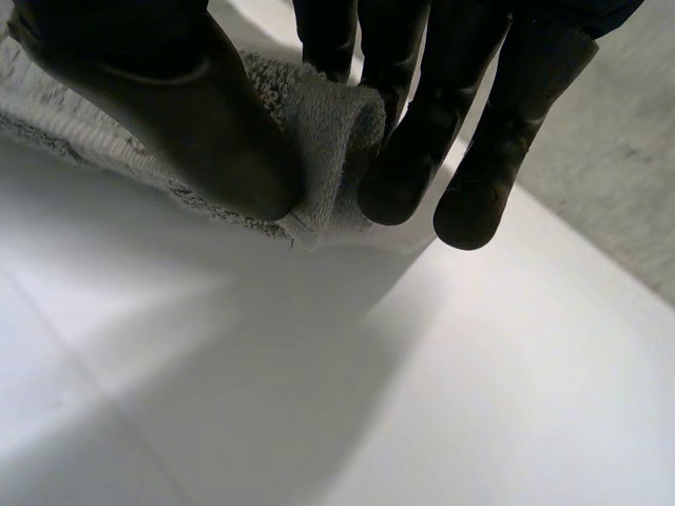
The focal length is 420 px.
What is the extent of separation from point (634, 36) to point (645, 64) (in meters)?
0.03

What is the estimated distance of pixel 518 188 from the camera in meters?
0.53

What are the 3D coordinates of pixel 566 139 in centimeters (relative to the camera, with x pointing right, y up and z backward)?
(28.7, 13.6, -50.8)

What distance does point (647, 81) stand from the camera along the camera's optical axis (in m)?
0.45

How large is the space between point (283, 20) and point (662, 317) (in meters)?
0.59

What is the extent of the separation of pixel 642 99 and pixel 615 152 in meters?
0.06

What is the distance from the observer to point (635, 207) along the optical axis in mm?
493

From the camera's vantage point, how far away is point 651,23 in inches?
17.19

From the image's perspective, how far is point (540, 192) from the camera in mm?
541

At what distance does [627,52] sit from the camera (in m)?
0.45

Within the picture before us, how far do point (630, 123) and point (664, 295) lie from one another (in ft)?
0.70

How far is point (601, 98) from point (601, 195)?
114mm

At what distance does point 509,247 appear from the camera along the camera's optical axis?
42.1cm

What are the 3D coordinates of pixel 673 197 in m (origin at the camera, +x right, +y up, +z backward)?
(0.389, 0.059, -0.471)

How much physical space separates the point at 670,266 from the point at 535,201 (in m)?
0.17

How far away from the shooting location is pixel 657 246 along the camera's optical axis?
492 mm

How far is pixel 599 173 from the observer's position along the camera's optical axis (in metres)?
0.50

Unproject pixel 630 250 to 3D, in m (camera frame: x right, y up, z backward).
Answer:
(0.366, -0.001, -0.508)
